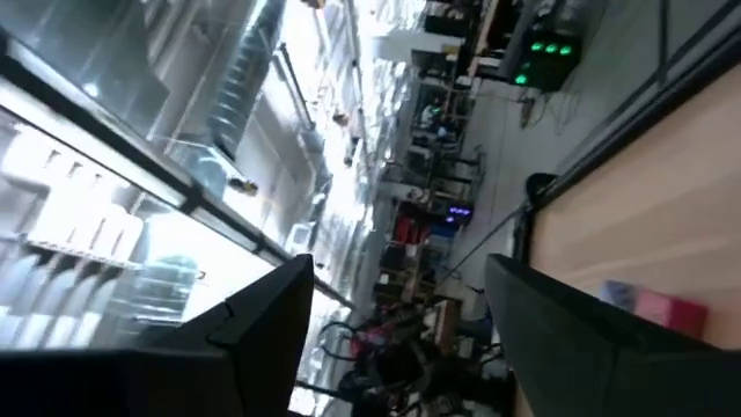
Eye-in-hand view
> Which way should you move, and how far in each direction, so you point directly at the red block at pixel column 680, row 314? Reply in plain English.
The in-plane displacement between the gripper axis and the red block at pixel column 680, row 314 amounts to 24.3 cm to the right and 13.4 cm down.
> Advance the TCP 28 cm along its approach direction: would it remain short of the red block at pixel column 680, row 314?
Nope.
